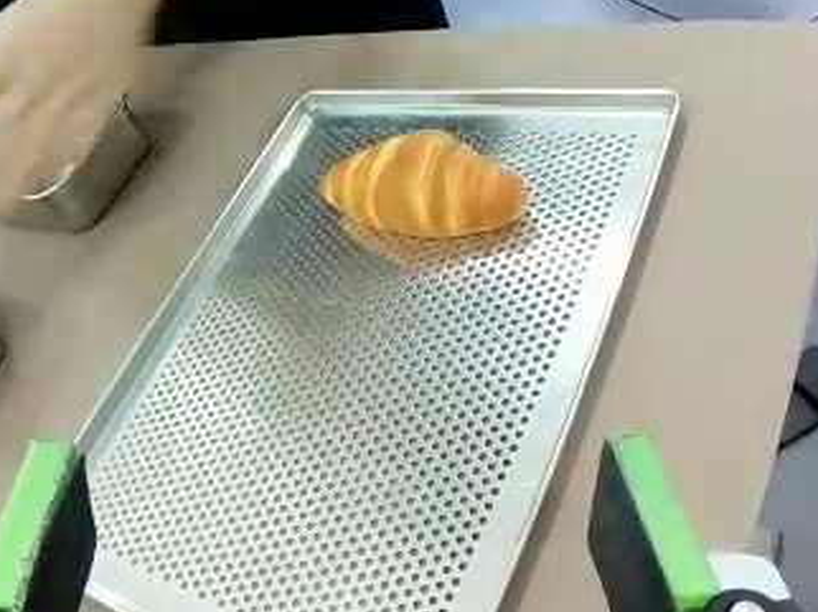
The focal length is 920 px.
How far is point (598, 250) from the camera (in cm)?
50.5
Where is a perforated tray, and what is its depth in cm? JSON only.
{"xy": [328, 430], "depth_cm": 50.1}
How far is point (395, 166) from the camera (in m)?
0.552
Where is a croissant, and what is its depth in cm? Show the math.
Location: (425, 186)
Endpoints: (424, 130), (424, 237)
Apparent span = 237 - 130 = 107 px
Physical span ≈ 6.6 cm
Depth = focal length * physical span / apparent span = 920 * 6.6 / 107 = 56.7 cm
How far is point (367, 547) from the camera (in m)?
0.439
